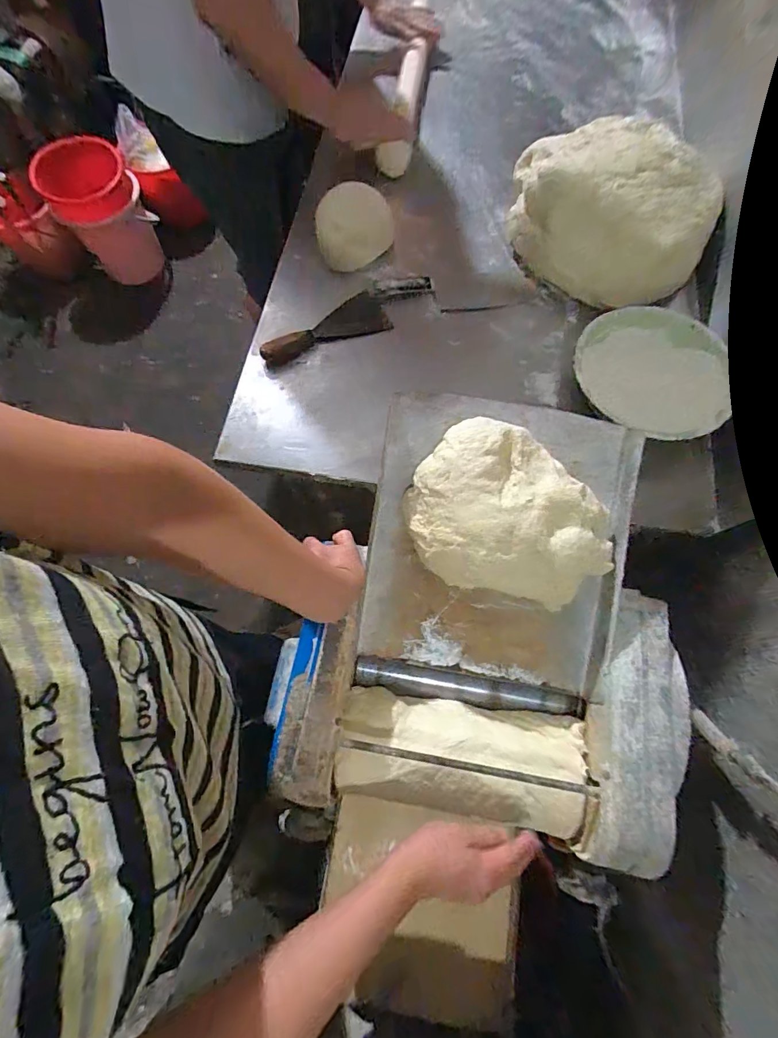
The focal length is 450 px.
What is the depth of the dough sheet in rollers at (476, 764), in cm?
53.1
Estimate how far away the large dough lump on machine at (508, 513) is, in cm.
52.6
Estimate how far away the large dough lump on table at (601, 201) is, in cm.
71.5
